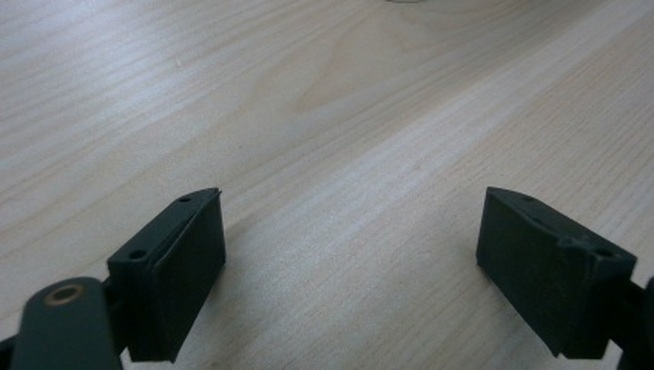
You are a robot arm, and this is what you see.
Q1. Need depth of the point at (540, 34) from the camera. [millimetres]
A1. Maybe 211 millimetres.

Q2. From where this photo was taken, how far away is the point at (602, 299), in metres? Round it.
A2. It's roughly 0.07 metres from the lens.

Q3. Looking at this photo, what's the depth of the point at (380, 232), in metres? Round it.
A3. Around 0.14 metres.

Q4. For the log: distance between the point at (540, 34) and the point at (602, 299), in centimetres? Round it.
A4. It's about 20 centimetres.

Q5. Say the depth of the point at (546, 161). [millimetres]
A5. Roughly 162 millimetres.

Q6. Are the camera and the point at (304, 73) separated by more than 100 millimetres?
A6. yes

